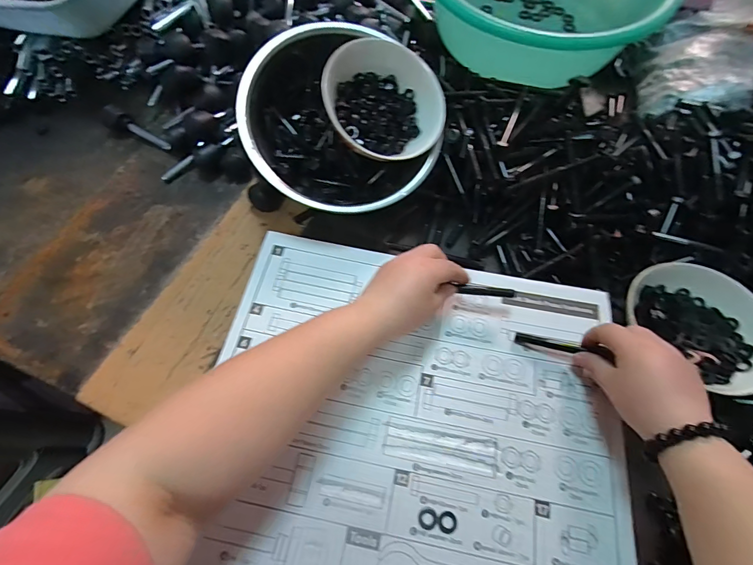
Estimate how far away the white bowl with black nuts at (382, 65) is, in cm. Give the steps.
Edge pixels: (322, 99), (444, 99)
Actual span ≈ 13.4 cm
Span in pixels = 444 - 322 = 122 px
Focal length ≈ 380 px
Depth = focal length * actual span / span in pixels = 380 * 13.4 / 122 = 41.7 cm
